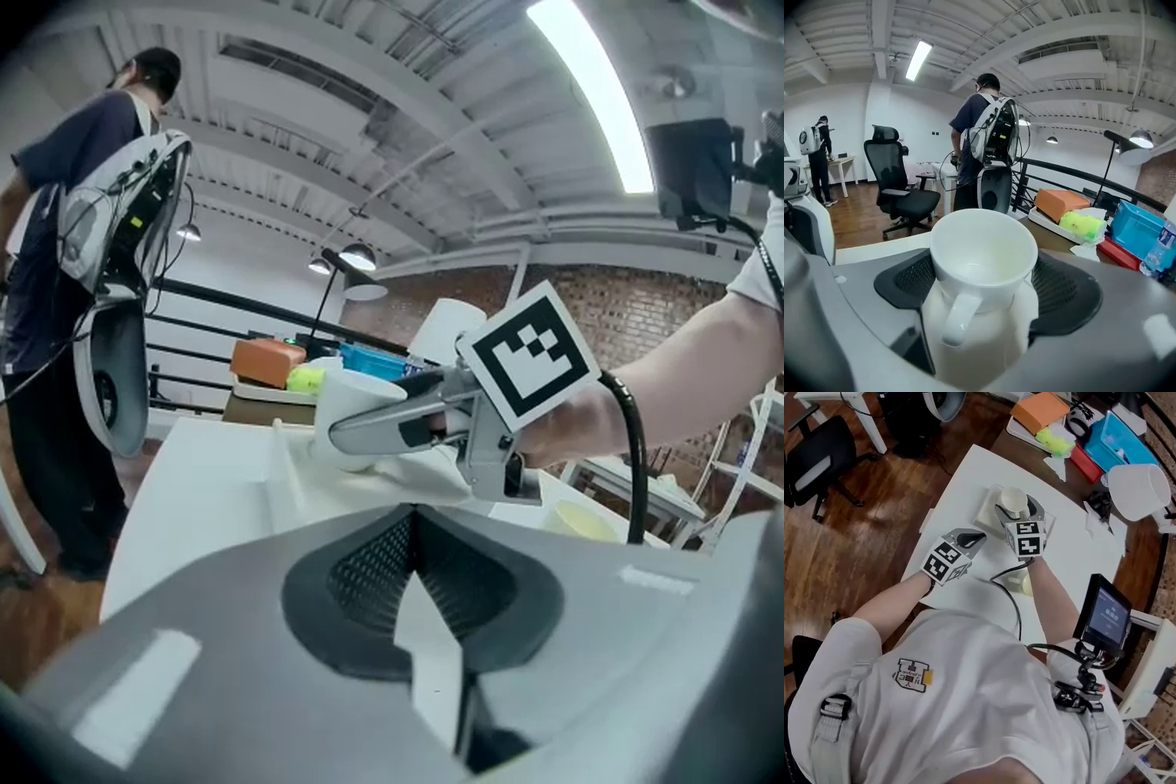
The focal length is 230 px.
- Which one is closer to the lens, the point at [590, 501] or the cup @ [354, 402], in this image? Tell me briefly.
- Looks like the cup @ [354, 402].
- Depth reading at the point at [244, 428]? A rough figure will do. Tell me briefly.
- Depth: 338 millimeters.
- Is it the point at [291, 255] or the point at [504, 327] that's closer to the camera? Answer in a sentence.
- The point at [504, 327] sits closer.
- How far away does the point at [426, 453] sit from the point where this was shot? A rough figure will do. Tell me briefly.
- Somewhere near 287 millimeters.
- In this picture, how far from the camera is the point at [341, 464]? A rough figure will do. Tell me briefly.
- About 196 millimeters.
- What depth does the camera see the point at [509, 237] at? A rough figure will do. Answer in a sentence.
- I'd estimate 2275 millimeters.
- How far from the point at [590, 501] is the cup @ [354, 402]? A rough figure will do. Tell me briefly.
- Roughly 623 millimeters.
